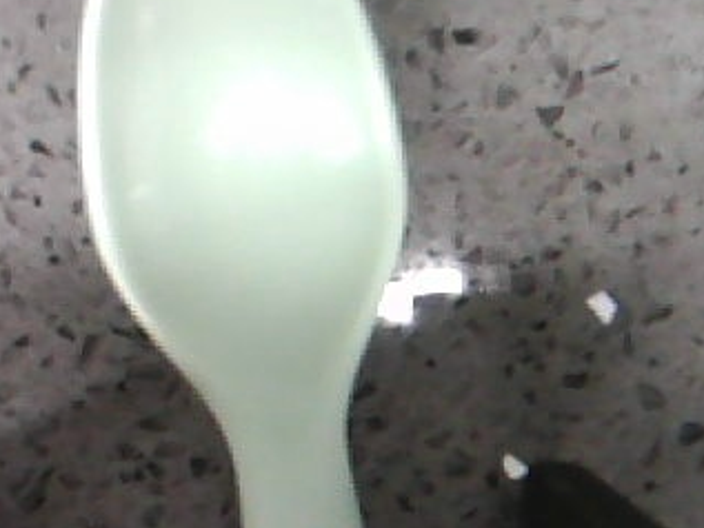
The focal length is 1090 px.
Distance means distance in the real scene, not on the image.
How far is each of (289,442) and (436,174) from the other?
0.115 feet

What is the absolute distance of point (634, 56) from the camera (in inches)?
5.05

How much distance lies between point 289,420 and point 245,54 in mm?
39

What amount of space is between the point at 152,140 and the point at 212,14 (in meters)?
0.014

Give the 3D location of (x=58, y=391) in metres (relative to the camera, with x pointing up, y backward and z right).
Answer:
(-0.015, -0.124, -0.034)

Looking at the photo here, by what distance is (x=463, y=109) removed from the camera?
12.7 cm

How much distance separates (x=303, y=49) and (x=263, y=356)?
32 mm

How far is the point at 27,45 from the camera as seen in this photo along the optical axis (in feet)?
0.385

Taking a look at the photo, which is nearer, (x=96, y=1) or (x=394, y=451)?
(x=96, y=1)

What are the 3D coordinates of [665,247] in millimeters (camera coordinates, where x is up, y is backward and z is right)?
(2, -132, 36)

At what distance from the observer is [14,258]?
0.398ft

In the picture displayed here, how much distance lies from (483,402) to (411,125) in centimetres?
3.4

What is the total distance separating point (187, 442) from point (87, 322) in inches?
0.72

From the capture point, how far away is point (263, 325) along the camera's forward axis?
0.117 meters

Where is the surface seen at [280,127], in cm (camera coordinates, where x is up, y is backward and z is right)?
(1.4, -11.4, -0.7)

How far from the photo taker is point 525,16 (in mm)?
126

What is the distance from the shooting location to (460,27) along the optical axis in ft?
0.412

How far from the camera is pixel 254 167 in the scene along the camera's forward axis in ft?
0.375

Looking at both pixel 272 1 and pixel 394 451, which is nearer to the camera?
pixel 272 1

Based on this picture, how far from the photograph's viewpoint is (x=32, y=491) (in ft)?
0.413
